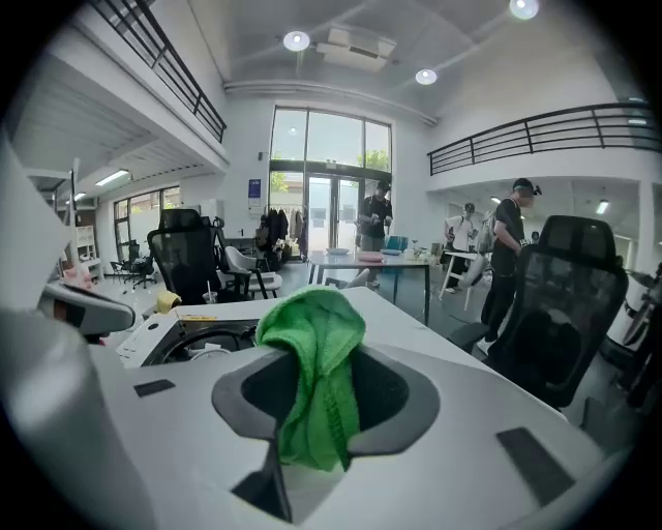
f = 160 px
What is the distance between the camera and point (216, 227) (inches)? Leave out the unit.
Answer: 75.8
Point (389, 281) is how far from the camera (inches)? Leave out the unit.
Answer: 114.0
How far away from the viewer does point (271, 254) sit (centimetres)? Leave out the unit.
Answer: 336.6
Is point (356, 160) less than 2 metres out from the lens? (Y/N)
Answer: N.
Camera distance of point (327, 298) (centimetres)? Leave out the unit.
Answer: 9.1
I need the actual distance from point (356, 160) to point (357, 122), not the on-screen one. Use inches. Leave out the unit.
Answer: 49.3
